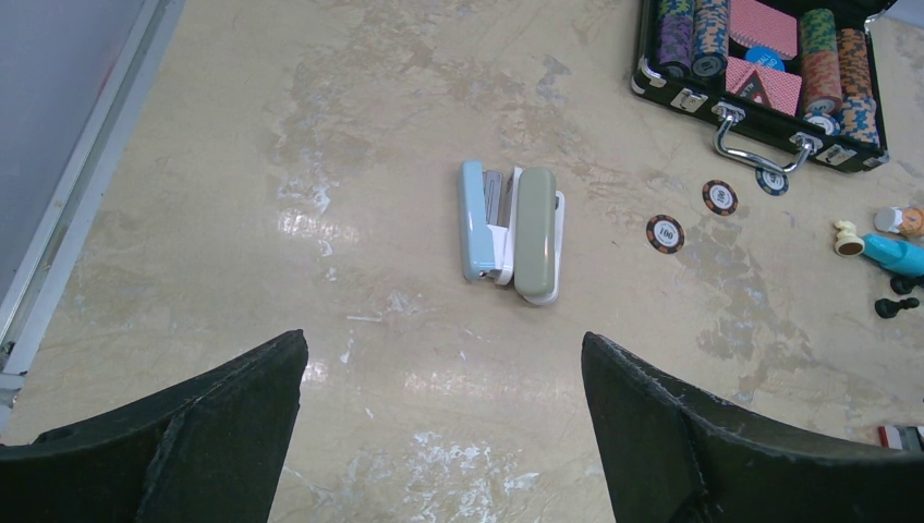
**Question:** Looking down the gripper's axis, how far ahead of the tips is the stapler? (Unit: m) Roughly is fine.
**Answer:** 0.20

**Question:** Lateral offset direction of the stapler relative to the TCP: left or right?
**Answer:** right

